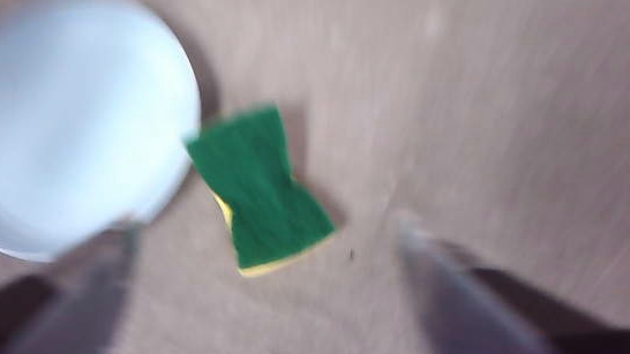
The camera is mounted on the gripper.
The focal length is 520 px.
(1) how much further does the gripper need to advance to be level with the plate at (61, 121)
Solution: ~25.6 cm
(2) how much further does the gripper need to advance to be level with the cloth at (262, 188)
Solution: ~17.8 cm
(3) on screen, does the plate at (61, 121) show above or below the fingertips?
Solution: Above
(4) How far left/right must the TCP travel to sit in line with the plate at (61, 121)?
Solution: 15.8 cm to the left
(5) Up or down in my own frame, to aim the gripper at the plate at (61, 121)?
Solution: Down
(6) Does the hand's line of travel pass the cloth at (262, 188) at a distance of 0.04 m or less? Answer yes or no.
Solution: No
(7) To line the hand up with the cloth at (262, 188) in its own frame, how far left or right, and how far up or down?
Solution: 0.4 cm to the left and 8.4 cm down
